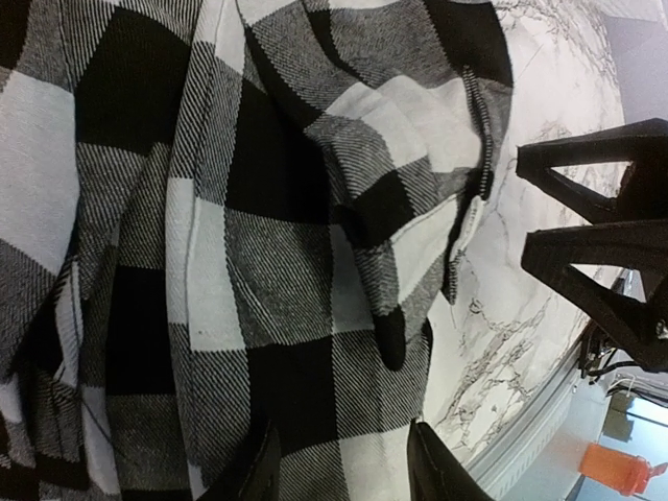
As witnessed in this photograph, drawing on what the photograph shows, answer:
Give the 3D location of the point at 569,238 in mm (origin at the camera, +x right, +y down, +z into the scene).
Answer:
(74, -6, 98)

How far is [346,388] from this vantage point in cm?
11.4

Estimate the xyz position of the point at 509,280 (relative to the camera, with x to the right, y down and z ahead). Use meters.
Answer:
(0.109, 0.014, 0.209)

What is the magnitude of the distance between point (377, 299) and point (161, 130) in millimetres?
72

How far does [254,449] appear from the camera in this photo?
0.076m

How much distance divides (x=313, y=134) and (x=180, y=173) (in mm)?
39

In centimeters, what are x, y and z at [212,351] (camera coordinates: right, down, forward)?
(-3.3, 2.4, 8.4)

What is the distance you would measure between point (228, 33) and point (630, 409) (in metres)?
3.037

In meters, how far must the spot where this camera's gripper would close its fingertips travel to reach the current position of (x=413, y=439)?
0.021

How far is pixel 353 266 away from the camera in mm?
115

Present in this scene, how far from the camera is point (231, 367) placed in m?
0.087

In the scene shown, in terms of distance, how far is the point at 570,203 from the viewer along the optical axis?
0.148 meters

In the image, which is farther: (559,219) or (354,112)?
(559,219)

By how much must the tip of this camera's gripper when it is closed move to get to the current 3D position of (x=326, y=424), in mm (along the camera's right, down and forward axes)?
(-6, 3, 17)

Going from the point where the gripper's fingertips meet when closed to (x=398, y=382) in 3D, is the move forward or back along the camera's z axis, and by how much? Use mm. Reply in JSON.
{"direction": "forward", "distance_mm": 28}

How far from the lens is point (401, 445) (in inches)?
4.90

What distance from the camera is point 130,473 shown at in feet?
0.282

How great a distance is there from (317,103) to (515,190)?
15.6 centimetres

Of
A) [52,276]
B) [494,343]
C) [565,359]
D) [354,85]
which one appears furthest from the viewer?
[565,359]

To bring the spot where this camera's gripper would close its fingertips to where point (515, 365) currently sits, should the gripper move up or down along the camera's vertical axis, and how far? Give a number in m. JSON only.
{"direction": "down", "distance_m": 0.027}

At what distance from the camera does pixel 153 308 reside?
90 mm

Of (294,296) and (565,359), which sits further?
(565,359)

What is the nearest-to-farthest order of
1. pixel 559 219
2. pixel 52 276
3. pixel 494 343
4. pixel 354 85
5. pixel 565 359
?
1. pixel 52 276
2. pixel 354 85
3. pixel 494 343
4. pixel 559 219
5. pixel 565 359

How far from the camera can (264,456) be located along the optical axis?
7.7cm

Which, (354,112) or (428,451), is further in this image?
(354,112)

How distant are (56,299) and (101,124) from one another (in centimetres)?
4.3

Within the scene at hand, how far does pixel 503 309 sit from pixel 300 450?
0.160m
